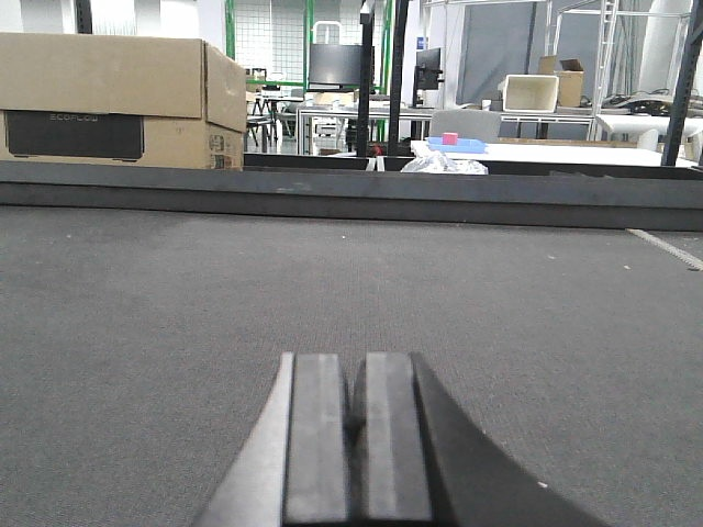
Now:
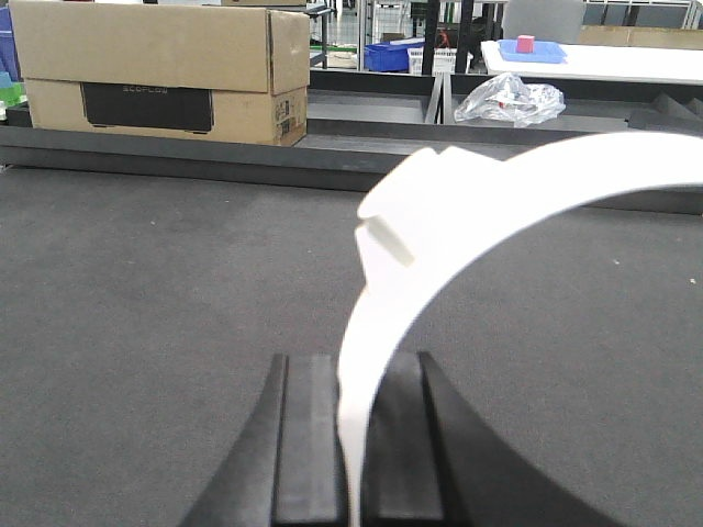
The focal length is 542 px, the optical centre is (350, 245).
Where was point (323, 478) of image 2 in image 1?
on the gripper
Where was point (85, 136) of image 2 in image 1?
[3, 164]
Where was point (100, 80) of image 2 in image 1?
[26, 107]
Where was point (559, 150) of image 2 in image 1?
moved
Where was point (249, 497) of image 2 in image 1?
on the gripper
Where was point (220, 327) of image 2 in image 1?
[134, 307]
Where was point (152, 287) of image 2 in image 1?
[59, 279]
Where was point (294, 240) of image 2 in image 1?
[225, 246]
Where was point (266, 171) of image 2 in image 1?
[198, 199]
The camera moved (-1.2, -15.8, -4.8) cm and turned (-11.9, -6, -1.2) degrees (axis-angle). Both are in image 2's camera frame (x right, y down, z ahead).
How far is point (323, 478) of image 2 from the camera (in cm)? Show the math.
Same point in image 1: it moves with the camera, so can't triangulate
Depth by eye ≈ 8.0 cm
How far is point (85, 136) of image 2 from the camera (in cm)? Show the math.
Same point in image 1: (3, 164)
Lens distortion: small
Without the rotation = (3, 164) rotated by (11.9, 6, 1.2) degrees = (65, 45)
Shift in y = 45 − 136 = -91 px
Pixels from centre = 45 − 245 = -200 px
Depth = (focal length × move down − pixels from centre × move ahead) ÷ shift = (542 × (-15.8) − (-200) × (-4.8)) ÷ (-91) = (-8563.6 − 960) ÷ (-91) = -9523.6 ÷ (-91) = 104.7 cm
